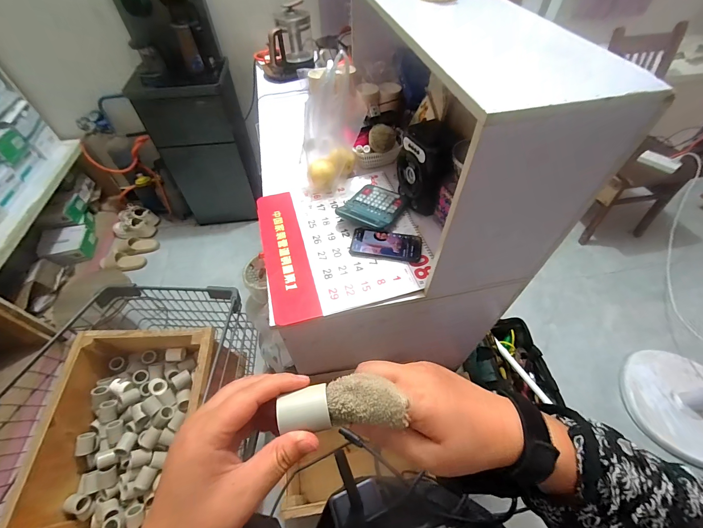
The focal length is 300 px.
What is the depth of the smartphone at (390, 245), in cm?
74.0
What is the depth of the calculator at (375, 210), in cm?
80.1
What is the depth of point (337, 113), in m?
0.740
